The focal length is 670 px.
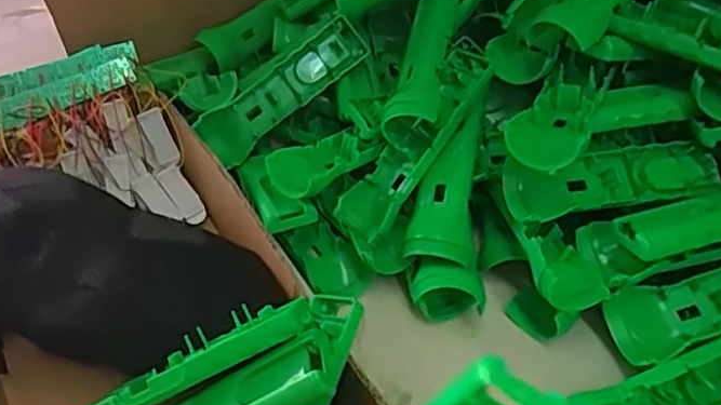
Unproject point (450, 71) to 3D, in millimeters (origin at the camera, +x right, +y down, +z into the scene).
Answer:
(65, -97, 499)

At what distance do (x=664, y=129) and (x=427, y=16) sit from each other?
188 mm

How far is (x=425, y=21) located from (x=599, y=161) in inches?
6.42

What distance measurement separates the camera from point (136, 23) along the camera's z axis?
0.761 metres

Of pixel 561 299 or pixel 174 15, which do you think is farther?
pixel 174 15

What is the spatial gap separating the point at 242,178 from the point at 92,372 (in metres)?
0.186

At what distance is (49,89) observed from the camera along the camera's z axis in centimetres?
51.5

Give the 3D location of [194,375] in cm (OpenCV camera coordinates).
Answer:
(-10.0, 10.3, 39.9)

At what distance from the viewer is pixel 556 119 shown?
1.558 ft

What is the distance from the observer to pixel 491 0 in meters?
0.552

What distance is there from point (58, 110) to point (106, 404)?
0.244 meters

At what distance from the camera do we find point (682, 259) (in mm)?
471

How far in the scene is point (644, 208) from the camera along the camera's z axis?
480 millimetres

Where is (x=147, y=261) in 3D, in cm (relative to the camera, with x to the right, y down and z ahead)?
(-14.7, 4.1, 45.4)

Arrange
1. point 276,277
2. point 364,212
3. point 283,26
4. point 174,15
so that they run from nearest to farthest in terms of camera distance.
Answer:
point 276,277, point 364,212, point 283,26, point 174,15

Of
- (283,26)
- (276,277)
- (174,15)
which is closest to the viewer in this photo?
(276,277)

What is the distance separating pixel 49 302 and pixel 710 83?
1.516ft

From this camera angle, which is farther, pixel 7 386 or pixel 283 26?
pixel 283 26

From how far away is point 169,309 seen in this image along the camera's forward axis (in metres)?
0.455

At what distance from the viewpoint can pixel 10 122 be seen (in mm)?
496

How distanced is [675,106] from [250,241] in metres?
0.310

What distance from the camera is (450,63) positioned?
19.62 inches
